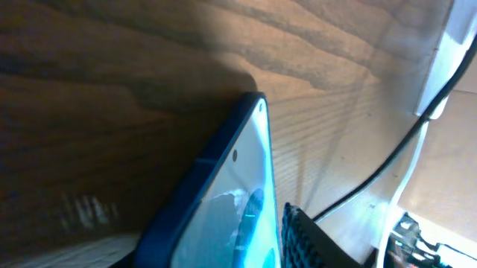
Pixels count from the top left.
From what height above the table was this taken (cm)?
6.8
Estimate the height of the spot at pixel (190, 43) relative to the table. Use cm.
0.0
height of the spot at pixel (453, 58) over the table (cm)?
2.2
